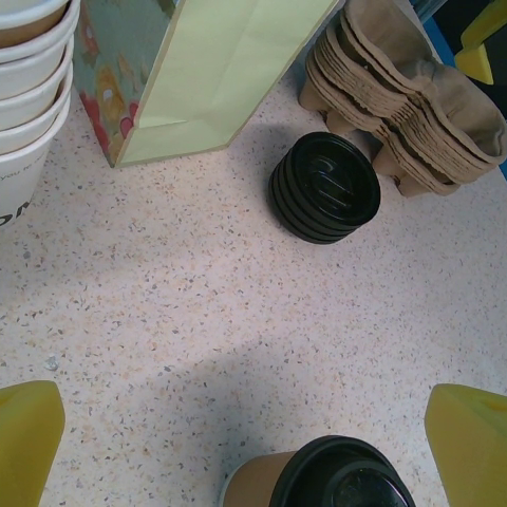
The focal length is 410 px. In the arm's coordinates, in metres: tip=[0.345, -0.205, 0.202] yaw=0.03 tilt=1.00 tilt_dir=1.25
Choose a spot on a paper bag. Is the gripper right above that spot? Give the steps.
Paper bag: at (172, 74)
Spot straight below the gripper: (93, 427)
Error right in the picture ~ -0.002 m
Error up in the picture ~ 0.187 m
Picture right, in the arm's axes = (cos(yaw), sin(yaw)) = (cos(0.03), sin(0.03)) = (1.000, 0.030)
Picture up, in the arm's axes = (-sin(yaw), cos(yaw)) = (-0.030, 1.000)
Move = error right * picture right + error up * picture up = -0.002 * (1.000, 0.030) + 0.187 * (-0.030, 1.000) = (-0.008, 0.187) m
Target = tip + move = (0.345, -0.205) + (-0.008, 0.187) = (0.337, -0.018) m
Distance to move = sqrt((-0.008)**2 + 0.187**2) = 0.187 m
Lined up (within 0.02 m)? 0.187 >= 0.02, so no
